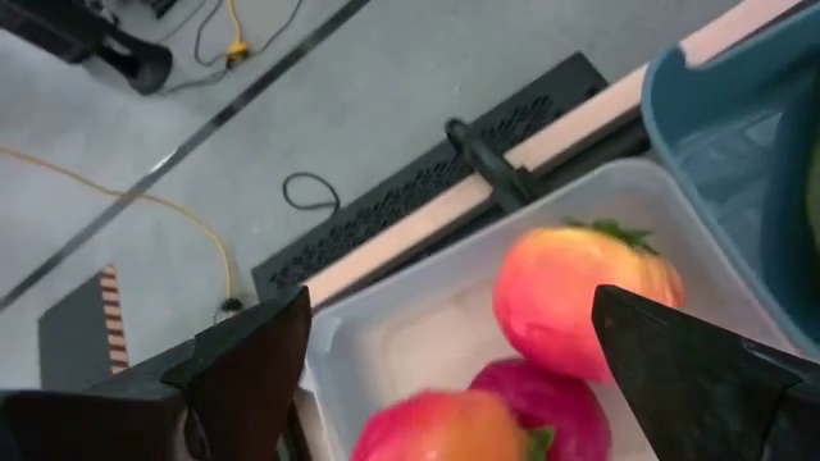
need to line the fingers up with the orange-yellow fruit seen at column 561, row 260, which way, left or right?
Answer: right
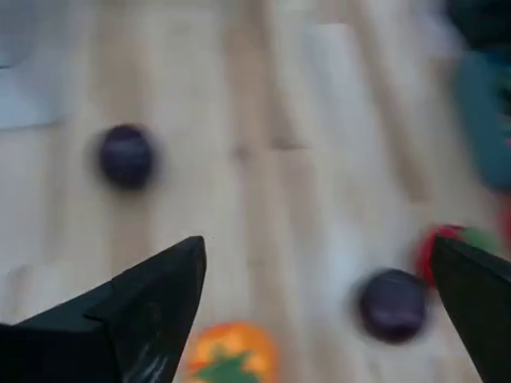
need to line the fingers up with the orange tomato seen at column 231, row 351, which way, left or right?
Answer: left
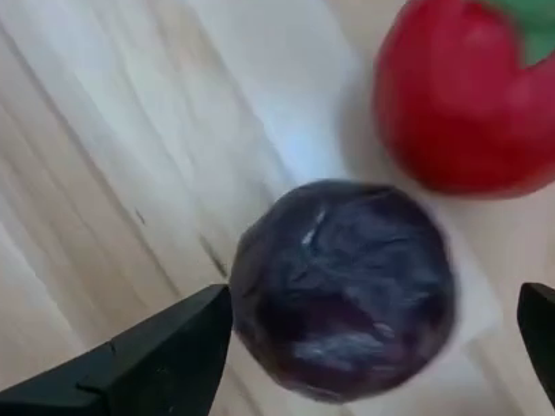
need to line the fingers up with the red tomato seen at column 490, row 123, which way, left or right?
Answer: right
